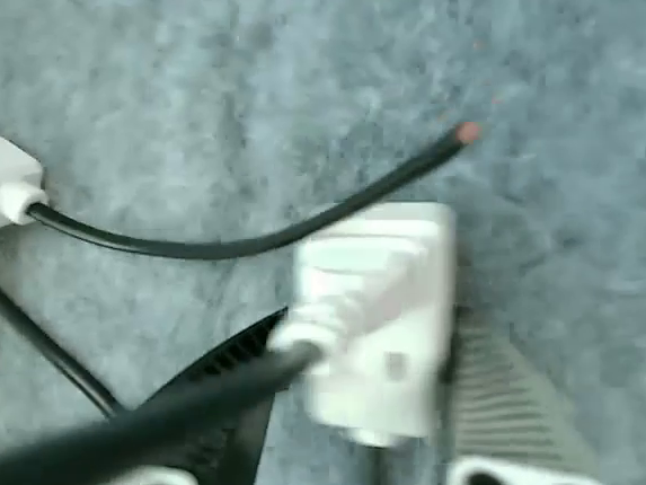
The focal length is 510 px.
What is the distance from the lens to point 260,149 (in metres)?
0.112

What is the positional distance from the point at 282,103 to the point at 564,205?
6.0cm

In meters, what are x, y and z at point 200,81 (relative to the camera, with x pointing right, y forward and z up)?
(-0.027, 0.112, 0.035)

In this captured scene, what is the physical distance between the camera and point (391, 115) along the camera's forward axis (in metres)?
0.103

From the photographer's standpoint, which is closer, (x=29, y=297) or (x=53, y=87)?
(x=53, y=87)

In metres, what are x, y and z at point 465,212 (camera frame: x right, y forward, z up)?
(0.029, 0.104, 0.006)

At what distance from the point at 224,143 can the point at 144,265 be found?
0.132 ft

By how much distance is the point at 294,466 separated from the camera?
0.133 meters

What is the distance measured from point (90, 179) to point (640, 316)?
127 mm

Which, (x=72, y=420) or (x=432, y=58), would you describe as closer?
(x=432, y=58)

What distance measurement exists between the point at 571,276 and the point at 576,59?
40 mm

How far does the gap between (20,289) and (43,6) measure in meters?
0.078

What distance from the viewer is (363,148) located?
10.6 cm

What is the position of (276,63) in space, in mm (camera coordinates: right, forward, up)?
(-10, 107, 37)

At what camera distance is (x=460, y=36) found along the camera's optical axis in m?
0.096

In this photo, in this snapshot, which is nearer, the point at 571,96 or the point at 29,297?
the point at 571,96

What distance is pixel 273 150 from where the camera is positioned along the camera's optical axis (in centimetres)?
11.2

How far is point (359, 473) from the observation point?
12.8 cm

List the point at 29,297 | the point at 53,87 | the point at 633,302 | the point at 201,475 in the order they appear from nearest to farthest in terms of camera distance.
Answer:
the point at 201,475
the point at 633,302
the point at 53,87
the point at 29,297

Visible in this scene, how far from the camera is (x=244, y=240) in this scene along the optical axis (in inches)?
4.60

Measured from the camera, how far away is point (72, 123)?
12.6 centimetres

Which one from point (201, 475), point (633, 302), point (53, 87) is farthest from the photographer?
point (53, 87)
